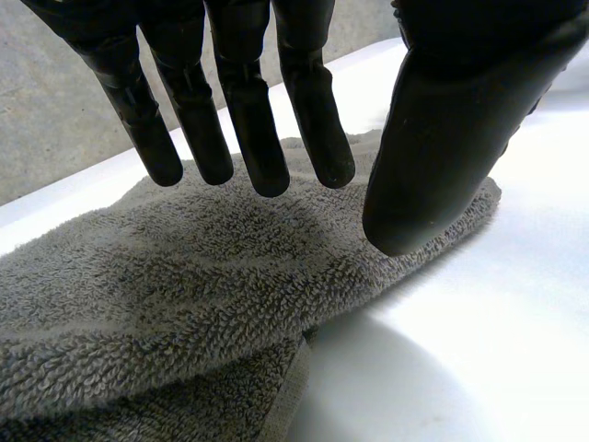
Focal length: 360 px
In the real scene, the point at (222, 366) and the point at (203, 63) are separated by 67.8 centimeters, point to point.
In the real scene, the point at (54, 176) and the point at (21, 200) are separated by 6.2 centimeters, point to point.
In the real scene, the point at (43, 129) and the point at (539, 212) are separated by 67.2 centimeters, point to point.
